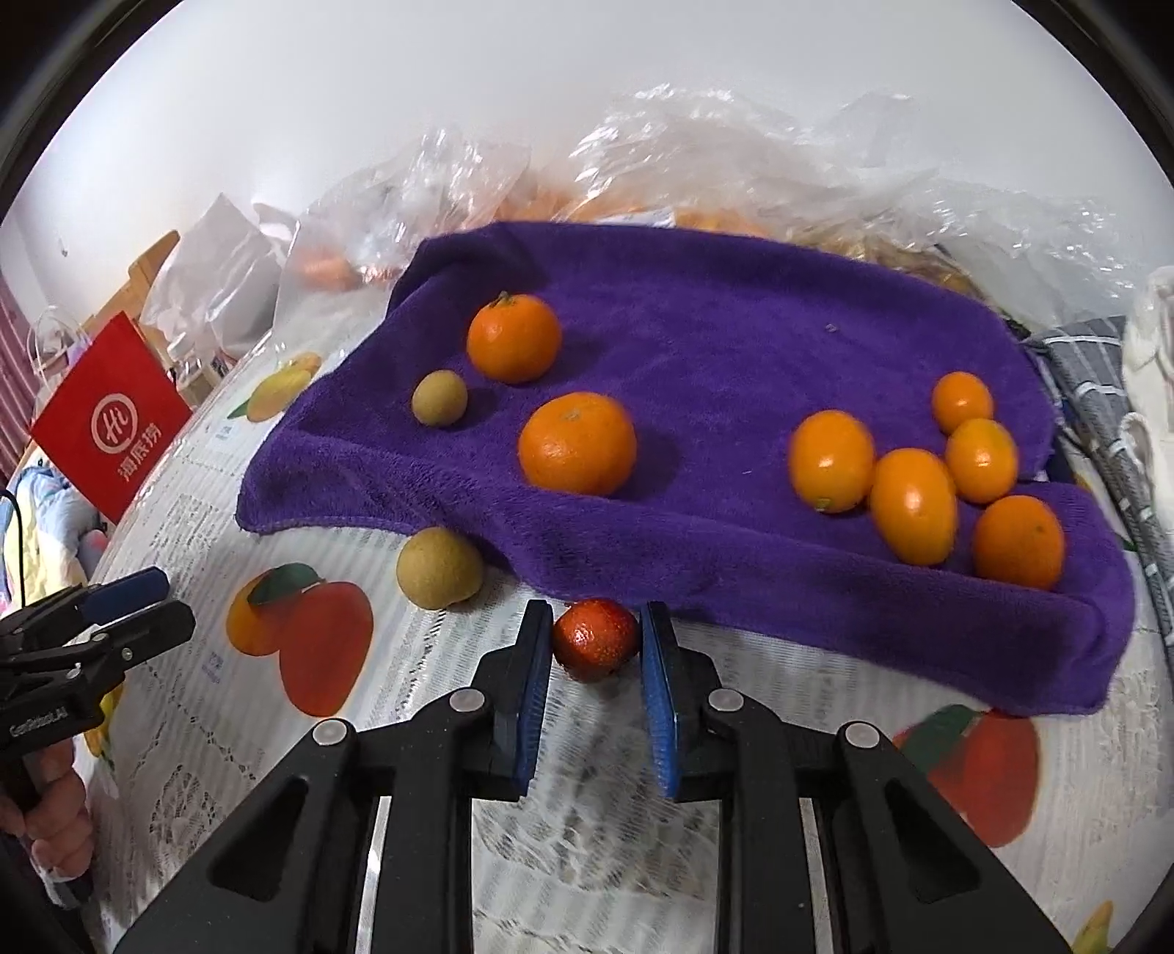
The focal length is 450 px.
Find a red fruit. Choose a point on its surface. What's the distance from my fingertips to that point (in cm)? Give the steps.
Where the fingertips would meet: at (599, 624), depth ≈ 12.9 cm
Red fruit: at (596, 637), depth ≈ 10.5 cm
Forward = object depth − fingertip depth = 10.5 − 12.9 = -2.4 cm
Right of the fingertips ≈ -0.1 cm
Down from the fingertips ≈ -0.3 cm
Total distance = √(forward² + right² + down²) = √((-2.4)² + (-0.1)² + (-0.3)²) = 2.4 cm
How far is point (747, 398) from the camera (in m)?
0.183
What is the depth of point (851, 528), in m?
0.140
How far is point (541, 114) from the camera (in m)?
0.277
